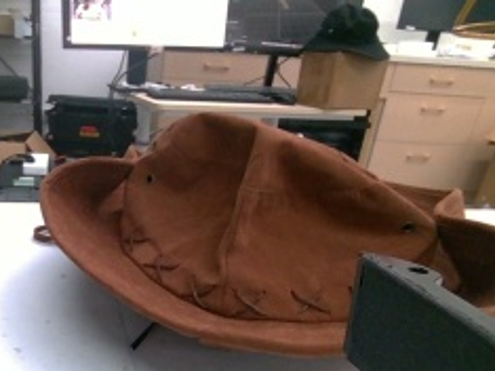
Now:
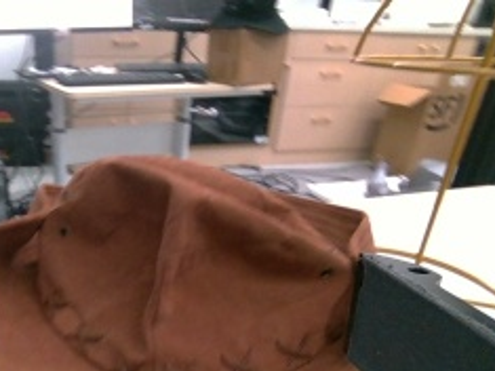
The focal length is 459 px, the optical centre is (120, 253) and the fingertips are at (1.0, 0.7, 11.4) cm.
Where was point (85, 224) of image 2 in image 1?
[170, 172]
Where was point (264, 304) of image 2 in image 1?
[339, 251]
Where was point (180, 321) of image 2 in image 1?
[254, 254]
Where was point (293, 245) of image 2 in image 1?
[375, 193]
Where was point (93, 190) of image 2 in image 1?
[181, 138]
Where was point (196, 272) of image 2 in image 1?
[274, 214]
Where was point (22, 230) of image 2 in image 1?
[110, 171]
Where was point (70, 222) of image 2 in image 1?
[156, 169]
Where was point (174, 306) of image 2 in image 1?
[249, 240]
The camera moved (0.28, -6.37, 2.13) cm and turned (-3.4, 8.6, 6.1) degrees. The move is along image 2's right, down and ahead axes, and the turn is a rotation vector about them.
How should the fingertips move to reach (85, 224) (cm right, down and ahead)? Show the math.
Match in image 1: (170, 172)
Lens distortion: small
With the camera's turn undone = (170, 172) rotated by (3.4, -8.6, -6.1) degrees = (91, 143)
Disparity in y = 143 - 224 = -81 px
Pixels from centre = 143 - 253 = -110 px
Depth = (focal length * move down - pixels from centre * move ahead) / disparity = (459 * (-6.37) - (-110) * 2.13) / (-81) = (-2923.83 - (-234.3)) / (-81) = -2689.53 / (-81) = 33.2 cm
Right of the camera = (x - centre x) * depth / focal length = (85 - 120) * 33.2 / 459 = -2.5 cm
Down from the camera = (y - centre y) * depth / focal length = (224 - 253) * 33.2 / 459 = -2.1 cm
Offset = (right, down, depth) - fingertips = (-2.5, -2.1, 33.2) - (1.0, 0.7, 11.4) = (-3.5, -2.8, 21.8) cm
Between the fingers? no
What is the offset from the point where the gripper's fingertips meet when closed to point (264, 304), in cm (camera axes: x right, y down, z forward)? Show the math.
Match in image 1: (339, 251)
Lens distortion: small
With the camera's turn undone = (339, 251) rotated by (3.4, -8.6, -6.1) degrees = (257, 206)
Disparity in y = 206 - 304 = -98 px
Pixels from centre = 206 - 253 = -47 px
Depth = (focal length * move down - pixels from centre * move ahead) / disparity = (459 * (-6.37) - (-47) * 2.13) / (-98) = (-2923.83 - (-100.11)) / (-98) = -2823.72 / (-98) = 28.8 cm
Right of the camera = (x - centre x) * depth / focal length = (264 - 120) * 28.8 / 459 = 9.0 cm
Down from the camera = (y - centre y) * depth / focal length = (304 - 253) * 28.8 / 459 = 3.2 cm
Offset = (right, down, depth) - fingertips = (9.0, 3.2, 28.8) - (1.0, 0.7, 11.4) = (8.0, 2.5, 17.4) cm
Between the fingers? no
